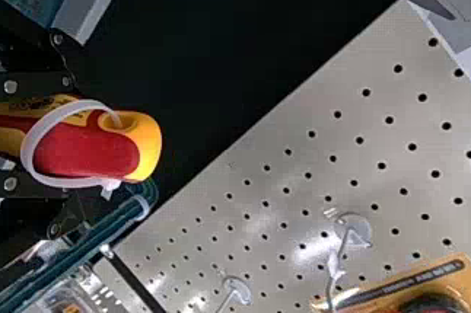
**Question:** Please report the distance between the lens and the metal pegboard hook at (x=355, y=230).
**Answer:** 29.4 cm

